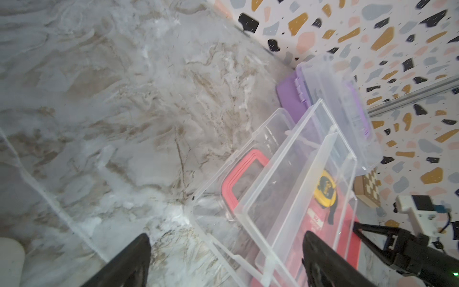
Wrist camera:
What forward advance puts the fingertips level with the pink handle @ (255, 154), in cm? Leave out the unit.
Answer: 22.8
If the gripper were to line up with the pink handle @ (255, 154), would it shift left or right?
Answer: right
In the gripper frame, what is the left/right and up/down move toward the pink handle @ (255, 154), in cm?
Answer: right 5.9 / down 7.0
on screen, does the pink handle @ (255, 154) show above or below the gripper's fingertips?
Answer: above
